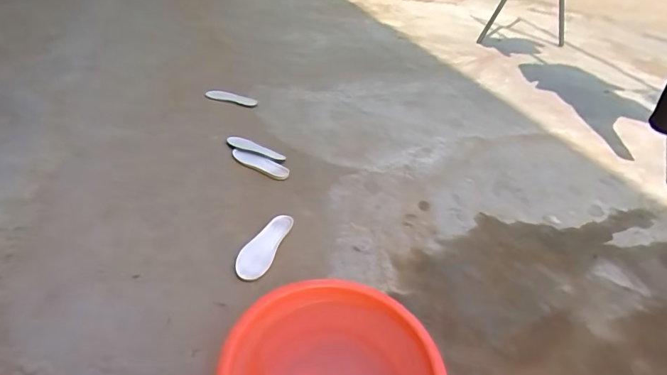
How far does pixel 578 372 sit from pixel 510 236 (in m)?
0.40

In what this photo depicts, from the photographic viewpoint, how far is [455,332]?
0.88 metres

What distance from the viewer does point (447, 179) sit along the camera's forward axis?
1.35 metres

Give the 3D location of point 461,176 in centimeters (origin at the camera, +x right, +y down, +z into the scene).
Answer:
(42.8, -3.7, 136.6)

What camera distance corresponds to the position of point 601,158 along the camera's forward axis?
1.61 metres

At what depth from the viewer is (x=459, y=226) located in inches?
45.67

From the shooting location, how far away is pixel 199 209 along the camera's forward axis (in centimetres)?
116.2

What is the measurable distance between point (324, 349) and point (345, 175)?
681 mm

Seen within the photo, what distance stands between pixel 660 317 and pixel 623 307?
7.3 cm

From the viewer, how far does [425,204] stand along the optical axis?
1214 mm

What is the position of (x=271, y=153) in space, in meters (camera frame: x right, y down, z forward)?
(-0.208, -0.116, 1.376)

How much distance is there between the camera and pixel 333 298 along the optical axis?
2.560 feet

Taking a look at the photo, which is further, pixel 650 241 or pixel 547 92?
pixel 547 92

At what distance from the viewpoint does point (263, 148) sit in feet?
4.57

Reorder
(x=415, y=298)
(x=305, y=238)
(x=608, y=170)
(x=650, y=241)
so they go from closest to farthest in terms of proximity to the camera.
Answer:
(x=415, y=298) < (x=305, y=238) < (x=650, y=241) < (x=608, y=170)

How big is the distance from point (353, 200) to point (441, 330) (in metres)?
0.46

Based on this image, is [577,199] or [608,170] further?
[608,170]

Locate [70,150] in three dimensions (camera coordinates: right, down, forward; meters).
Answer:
(-0.868, -0.123, 1.348)

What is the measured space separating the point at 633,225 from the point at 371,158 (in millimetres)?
835

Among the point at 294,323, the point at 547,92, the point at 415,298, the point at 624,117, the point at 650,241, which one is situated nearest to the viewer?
the point at 294,323

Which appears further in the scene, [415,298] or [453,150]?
[453,150]

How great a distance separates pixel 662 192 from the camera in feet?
4.68

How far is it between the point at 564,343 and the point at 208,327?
76.0 centimetres
